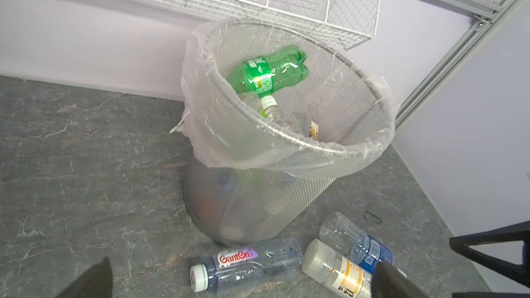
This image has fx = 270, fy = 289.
As seen in the picture, which way should the gripper move horizontally to close the gap between itself and the grey bin at 260,207?
=> right
For reaching the grey bin at 260,207, does the red-lettered label at 234,257 go up or down in the picture?
=> up
